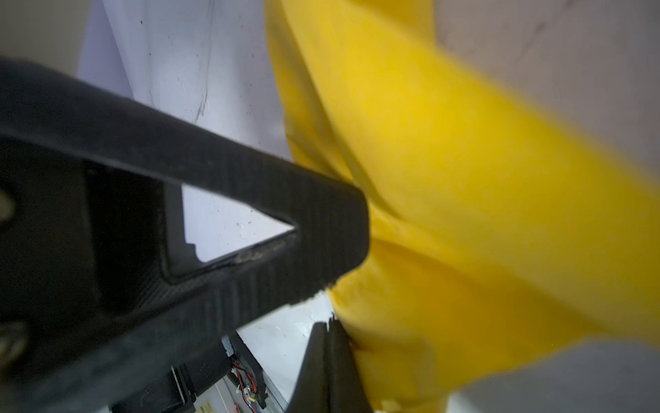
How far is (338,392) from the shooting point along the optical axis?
0.061m

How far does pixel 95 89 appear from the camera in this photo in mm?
37

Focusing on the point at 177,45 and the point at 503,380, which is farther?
the point at 177,45

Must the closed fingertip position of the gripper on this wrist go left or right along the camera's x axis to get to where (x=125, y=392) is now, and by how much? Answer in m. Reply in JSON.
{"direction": "left", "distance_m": 0.034}

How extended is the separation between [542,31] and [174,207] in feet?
0.335

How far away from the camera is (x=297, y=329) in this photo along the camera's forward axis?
0.163 meters

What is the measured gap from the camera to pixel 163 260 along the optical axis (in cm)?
7.3

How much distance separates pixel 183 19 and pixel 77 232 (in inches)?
6.62

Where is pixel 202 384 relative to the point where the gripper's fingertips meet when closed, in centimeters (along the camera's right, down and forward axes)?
(-16.2, 17.8, 21.1)

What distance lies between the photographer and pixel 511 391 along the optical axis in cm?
6.5

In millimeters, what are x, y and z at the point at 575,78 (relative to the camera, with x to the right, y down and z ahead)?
(44, -20, 40)

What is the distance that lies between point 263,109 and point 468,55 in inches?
3.59

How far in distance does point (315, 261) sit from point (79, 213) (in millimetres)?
51

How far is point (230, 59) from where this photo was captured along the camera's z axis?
12.6cm

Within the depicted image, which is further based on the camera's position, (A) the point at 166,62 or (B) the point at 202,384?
(B) the point at 202,384

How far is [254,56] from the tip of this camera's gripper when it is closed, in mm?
119

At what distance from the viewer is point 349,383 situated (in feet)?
0.208

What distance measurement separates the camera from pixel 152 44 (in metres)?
0.235

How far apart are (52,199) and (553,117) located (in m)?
0.097

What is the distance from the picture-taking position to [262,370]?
0.939 feet

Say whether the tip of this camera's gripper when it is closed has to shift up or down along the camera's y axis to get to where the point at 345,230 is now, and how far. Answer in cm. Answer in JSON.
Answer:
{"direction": "up", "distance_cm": 4.4}

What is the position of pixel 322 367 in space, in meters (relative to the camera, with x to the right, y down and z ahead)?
(-0.001, 0.047, 0.069)

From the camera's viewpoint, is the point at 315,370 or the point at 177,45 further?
the point at 177,45

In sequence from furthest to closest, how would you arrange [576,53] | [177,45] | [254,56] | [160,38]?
[160,38] > [177,45] > [254,56] > [576,53]

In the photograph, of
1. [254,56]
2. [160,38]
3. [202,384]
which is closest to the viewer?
[254,56]

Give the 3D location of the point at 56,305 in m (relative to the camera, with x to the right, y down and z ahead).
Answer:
(-0.053, 0.019, 0.045)
